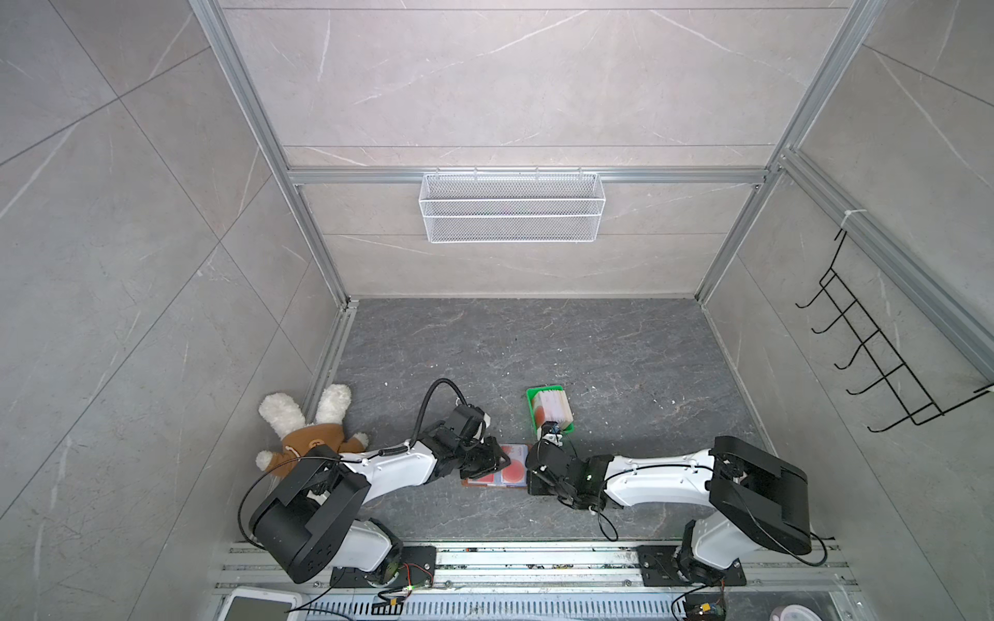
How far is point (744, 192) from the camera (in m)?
0.994
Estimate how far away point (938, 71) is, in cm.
60.0
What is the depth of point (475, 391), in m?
1.012
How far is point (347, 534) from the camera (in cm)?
46.6
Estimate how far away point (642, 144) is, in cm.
89.0
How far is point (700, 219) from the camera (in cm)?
105.9
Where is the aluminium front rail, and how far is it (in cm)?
(459, 567), 76.3 cm
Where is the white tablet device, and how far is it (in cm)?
(244, 603), 67.3 cm
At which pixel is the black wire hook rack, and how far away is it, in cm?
(921, 405), 59.1 cm
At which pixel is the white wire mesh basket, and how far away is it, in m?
(450, 215), 0.956 m
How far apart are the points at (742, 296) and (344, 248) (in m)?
1.162
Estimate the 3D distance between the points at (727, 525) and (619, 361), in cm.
56.8
